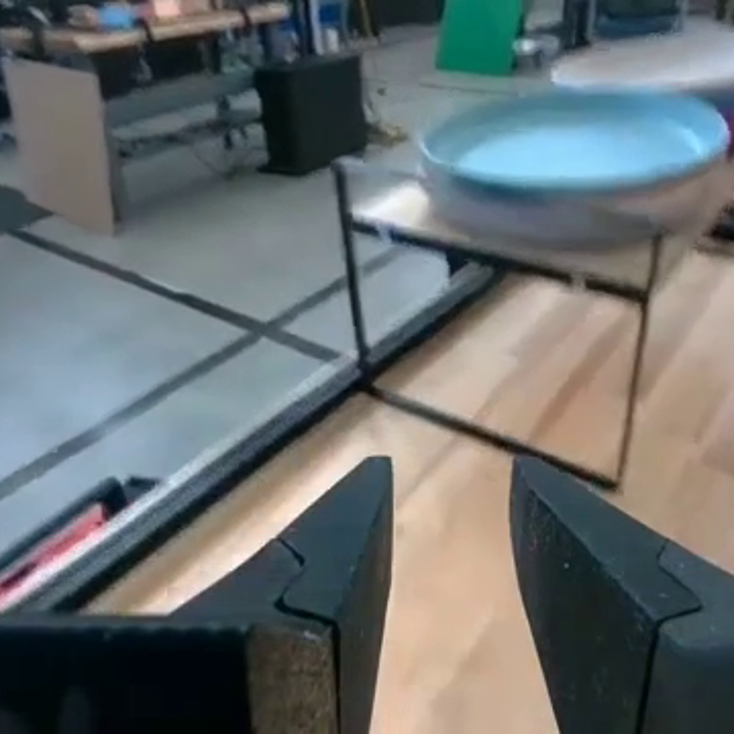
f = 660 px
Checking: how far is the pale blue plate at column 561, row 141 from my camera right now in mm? 446 mm.
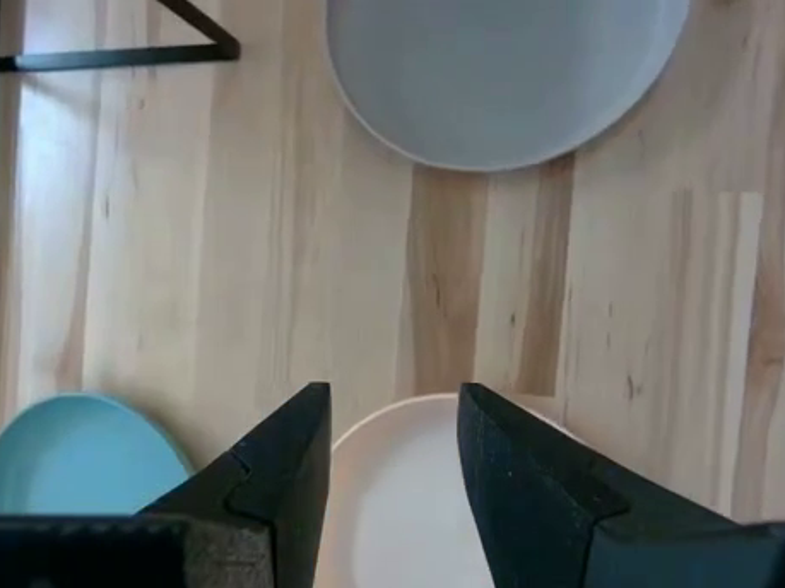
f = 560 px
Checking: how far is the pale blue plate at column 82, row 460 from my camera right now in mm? 389 mm.
